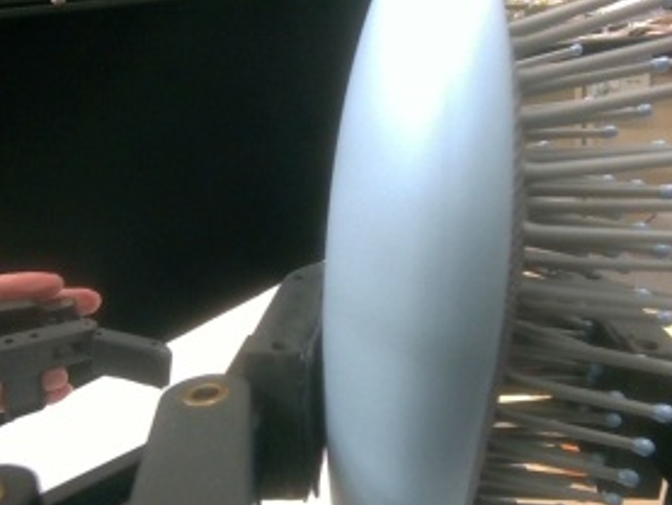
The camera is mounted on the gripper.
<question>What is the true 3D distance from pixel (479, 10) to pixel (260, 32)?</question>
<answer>around 1451 mm</answer>
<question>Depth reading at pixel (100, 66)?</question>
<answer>around 1199 mm</answer>
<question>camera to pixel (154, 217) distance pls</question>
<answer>around 1318 mm</answer>
